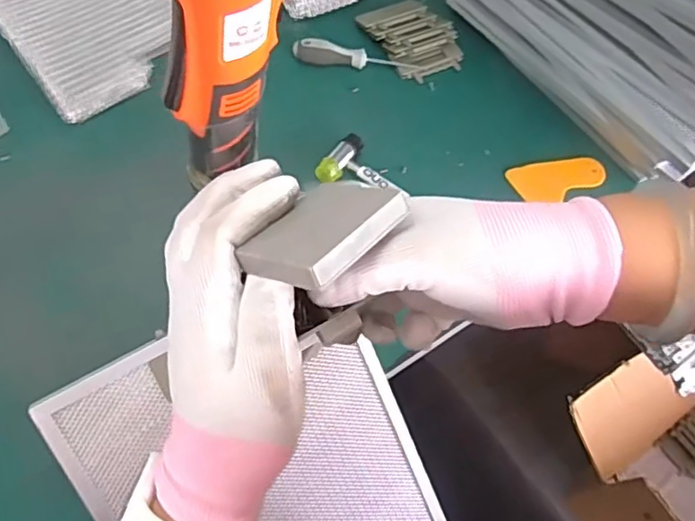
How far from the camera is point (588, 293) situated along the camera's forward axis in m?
0.266

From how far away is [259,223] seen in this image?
0.275 meters

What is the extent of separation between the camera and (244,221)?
271 mm

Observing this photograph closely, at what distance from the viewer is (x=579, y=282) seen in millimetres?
261

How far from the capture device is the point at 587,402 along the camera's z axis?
86.8cm

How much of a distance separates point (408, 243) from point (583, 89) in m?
0.479

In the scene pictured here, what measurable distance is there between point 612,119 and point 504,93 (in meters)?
0.133

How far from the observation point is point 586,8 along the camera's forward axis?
600 millimetres

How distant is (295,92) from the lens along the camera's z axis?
709 millimetres

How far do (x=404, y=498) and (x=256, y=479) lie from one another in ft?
1.202

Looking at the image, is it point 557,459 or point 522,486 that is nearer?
point 522,486

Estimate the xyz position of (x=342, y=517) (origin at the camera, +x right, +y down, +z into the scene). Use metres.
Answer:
(-0.005, 0.243, 0.589)

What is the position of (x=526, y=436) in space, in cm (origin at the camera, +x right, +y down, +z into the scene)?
(36.7, 35.8, 127.2)

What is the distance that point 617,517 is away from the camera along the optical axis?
88.0 cm

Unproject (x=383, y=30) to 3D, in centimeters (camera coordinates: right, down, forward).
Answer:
(4.4, -28.1, 72.7)

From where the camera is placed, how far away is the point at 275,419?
261mm

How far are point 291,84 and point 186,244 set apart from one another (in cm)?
48.1

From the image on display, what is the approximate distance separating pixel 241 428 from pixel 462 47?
0.611 meters

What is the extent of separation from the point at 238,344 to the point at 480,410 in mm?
1107

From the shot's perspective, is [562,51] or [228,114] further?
[562,51]

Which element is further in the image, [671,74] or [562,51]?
[562,51]

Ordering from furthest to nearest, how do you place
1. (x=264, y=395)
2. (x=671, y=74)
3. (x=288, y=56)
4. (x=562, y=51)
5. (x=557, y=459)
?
(x=557, y=459) > (x=288, y=56) > (x=562, y=51) > (x=671, y=74) > (x=264, y=395)

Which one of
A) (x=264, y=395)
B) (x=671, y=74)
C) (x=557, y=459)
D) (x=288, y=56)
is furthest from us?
(x=557, y=459)
